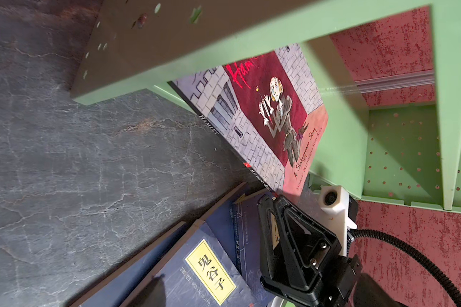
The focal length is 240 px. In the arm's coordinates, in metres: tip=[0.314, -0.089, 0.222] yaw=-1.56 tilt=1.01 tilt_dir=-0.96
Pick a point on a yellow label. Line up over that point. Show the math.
Yellow label: at (202, 260)
Going straight down, the gripper lands at: (78, 213)
Error right in the picture ≈ 0.120 m
Error up in the picture ≈ -0.071 m
Picture right, in the arm's axes = (cos(yaw), sin(yaw)) = (cos(-1.56), sin(-1.56)) = (0.011, -1.000)
Picture up, in the arm's axes = (-sin(yaw), cos(yaw)) = (1.000, 0.011)
Move = error right × picture right + error up × picture up = 0.120 × (0.011, -1.000) + (-0.071) × (1.000, 0.011) = (-0.070, -0.121) m
Target = tip + move = (0.314, -0.089) + (-0.070, -0.121) = (0.244, -0.210) m
Distance to move = √((-0.070)² + (-0.121)²) = 0.140 m
Lined up before moving (within 0.02 m)? 0.140 ≥ 0.02, so no
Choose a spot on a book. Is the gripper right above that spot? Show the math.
Book: at (257, 99)
Going straight down, the gripper lands at: (78, 213)
Error right in the picture ≈ 0.092 m
Error up in the picture ≈ 0.096 m
Picture right, in the arm's axes = (cos(yaw), sin(yaw)) = (cos(-1.56), sin(-1.56)) = (0.011, -1.000)
Picture up, in the arm's axes = (-sin(yaw), cos(yaw)) = (1.000, 0.011)
Move = error right × picture right + error up × picture up = 0.092 × (0.011, -1.000) + 0.096 × (1.000, 0.011) = (0.097, -0.091) m
Target = tip + move = (0.314, -0.089) + (0.097, -0.091) = (0.411, -0.180) m
Distance to move = √(0.097² + (-0.091)²) = 0.133 m
Lined up (within 0.02 m)? 0.133 ≥ 0.02, so no
